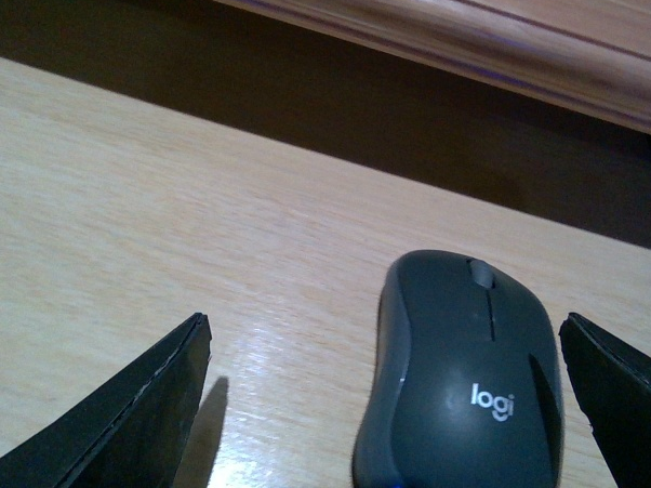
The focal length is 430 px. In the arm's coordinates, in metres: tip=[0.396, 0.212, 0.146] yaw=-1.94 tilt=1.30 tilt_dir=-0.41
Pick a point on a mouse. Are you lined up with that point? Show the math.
Mouse: pixel (464, 391)
Going straight down, the gripper lands at: (344, 406)
Gap right in the image ≈ 0.023 m
Gap up in the image ≈ -0.008 m (measured parallel to the ground, though from here the point appears above the landing spot)
Image right, in the arm's axes = (cos(yaw), sin(yaw)) = (cos(-1.94), sin(-1.94)) = (-0.361, -0.933)
Image up, in the arm's axes = (-sin(yaw), cos(yaw)) = (0.933, -0.361)
Move = gap right × image right + gap up × image up = 0.023 × (-0.361, -0.933) + (-0.008) × (0.933, -0.361) = (-0.016, -0.019) m
New position = tip + move = (0.396, 0.212) + (-0.016, -0.019) = (0.380, 0.193) m
Length of the move = √((-0.016)² + (-0.019)²) = 0.025 m
Lined up (within 0.02 m)? 0.025 ≥ 0.02, so no
